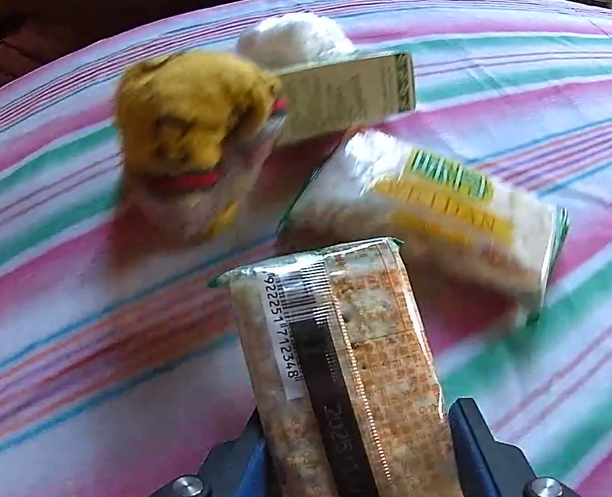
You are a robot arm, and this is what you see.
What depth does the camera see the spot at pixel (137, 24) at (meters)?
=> 0.292 m
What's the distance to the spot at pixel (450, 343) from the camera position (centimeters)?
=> 13.8 cm
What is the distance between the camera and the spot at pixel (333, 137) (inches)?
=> 7.2 in
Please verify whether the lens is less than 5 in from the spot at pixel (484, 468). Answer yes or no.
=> yes
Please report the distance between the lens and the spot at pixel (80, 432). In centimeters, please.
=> 11.5 cm
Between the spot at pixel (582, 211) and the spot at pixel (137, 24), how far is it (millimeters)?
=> 347 mm
